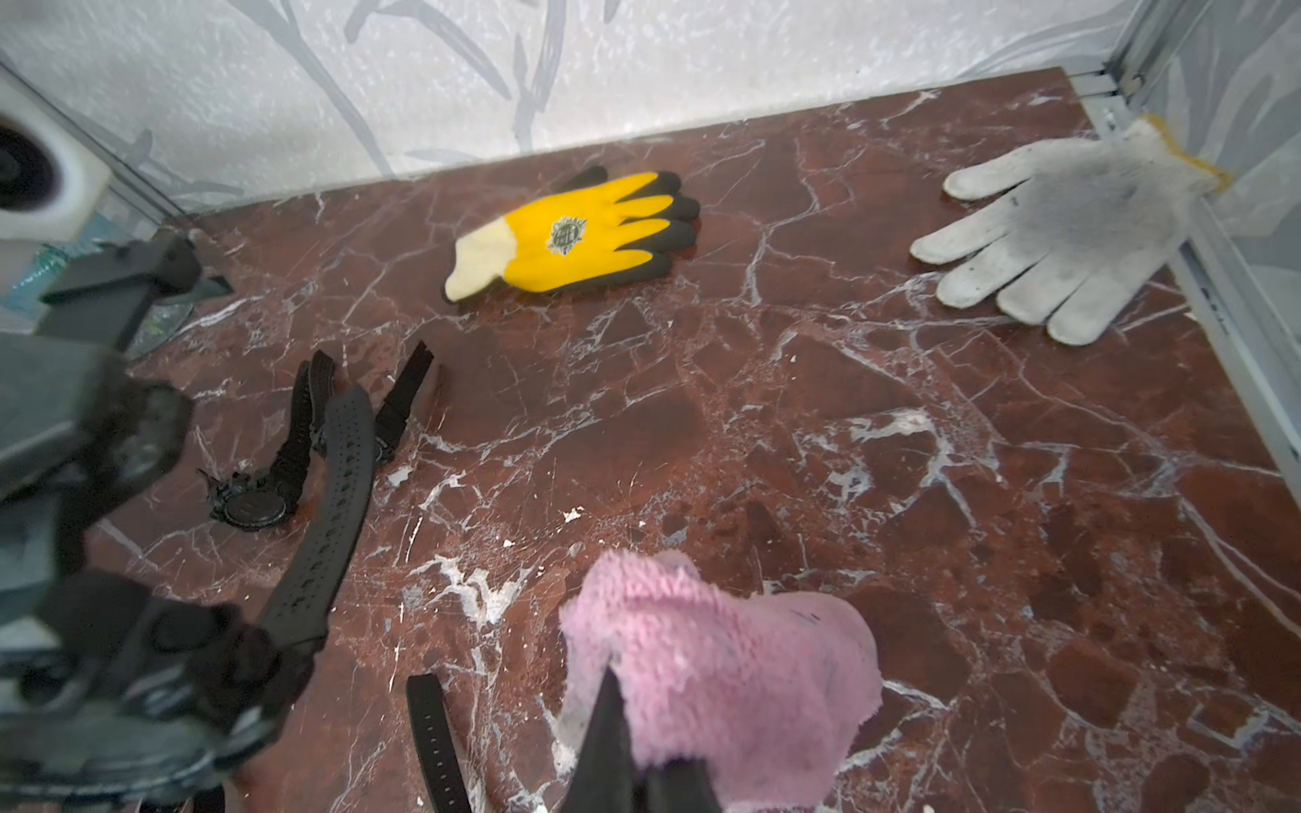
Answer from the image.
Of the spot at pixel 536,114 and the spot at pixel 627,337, the spot at pixel 627,337 is lower.
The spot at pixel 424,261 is 0.000 m above the table.
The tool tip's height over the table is 0.200 m.
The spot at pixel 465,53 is 0.089 m above the table.
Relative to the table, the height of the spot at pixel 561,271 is 0.020 m.
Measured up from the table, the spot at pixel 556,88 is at 0.042 m.
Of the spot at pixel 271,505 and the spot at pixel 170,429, the spot at pixel 170,429 is higher.
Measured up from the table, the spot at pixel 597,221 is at 0.027 m.
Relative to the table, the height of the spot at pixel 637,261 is 0.019 m.
